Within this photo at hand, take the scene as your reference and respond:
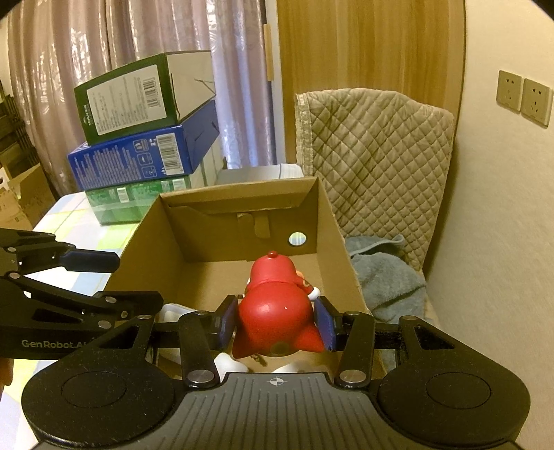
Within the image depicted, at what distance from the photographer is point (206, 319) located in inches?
3.88

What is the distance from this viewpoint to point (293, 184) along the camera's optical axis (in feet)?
1.024

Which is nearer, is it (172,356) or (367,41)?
(172,356)

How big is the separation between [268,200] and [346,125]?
0.332 m

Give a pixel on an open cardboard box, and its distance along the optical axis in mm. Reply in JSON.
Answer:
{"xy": [163, 222], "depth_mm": 325}

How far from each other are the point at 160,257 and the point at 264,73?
120.2cm

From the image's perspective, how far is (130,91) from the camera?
12.59 inches

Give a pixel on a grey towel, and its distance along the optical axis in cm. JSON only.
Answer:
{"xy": [384, 280], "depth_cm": 56.6}

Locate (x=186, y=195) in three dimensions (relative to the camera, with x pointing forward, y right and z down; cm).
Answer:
(31.5, -11.3, -5.6)

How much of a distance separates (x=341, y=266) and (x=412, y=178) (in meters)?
0.493

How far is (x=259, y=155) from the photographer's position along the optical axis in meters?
1.499

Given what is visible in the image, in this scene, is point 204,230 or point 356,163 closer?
point 204,230

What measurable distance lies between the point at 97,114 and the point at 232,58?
1.056 m

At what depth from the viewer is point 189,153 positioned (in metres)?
0.403

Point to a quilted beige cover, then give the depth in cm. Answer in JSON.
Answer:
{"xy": [374, 156], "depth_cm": 56.2}

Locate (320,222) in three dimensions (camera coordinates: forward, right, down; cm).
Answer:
(32.6, 5.7, -2.2)

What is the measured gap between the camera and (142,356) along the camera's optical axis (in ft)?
0.198

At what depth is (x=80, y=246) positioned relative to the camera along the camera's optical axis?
17.85 inches

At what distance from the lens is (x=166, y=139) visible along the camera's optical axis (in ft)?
1.235

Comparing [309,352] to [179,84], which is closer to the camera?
[309,352]
